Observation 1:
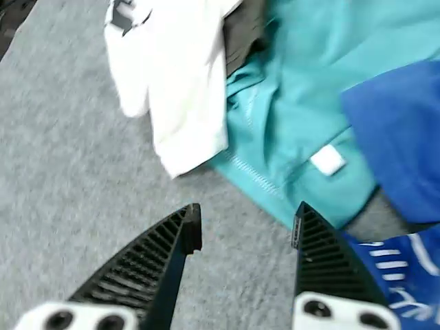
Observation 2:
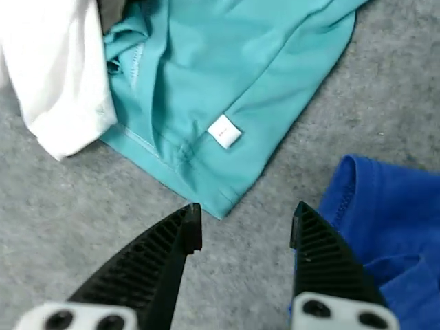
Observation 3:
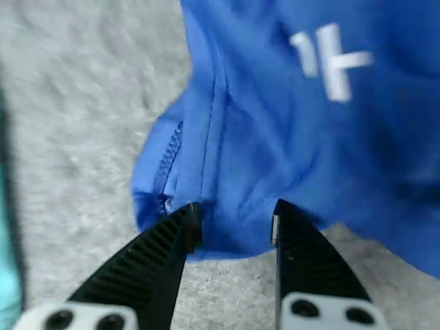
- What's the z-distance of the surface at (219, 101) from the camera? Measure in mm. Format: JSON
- {"answer_mm": 133}
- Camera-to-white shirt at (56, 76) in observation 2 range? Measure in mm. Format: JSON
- {"answer_mm": 212}
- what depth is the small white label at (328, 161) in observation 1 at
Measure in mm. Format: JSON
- {"answer_mm": 205}
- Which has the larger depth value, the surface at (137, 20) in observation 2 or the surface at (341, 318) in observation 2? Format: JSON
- {"answer": "surface at (137, 20) in observation 2"}
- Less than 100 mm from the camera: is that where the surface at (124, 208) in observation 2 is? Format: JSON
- {"answer": false}
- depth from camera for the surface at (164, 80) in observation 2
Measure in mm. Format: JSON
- {"answer_mm": 207}
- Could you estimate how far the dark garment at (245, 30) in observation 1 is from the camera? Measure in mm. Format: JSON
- {"answer_mm": 248}
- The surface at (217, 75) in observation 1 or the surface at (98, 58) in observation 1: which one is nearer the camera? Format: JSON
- {"answer": "surface at (217, 75) in observation 1"}
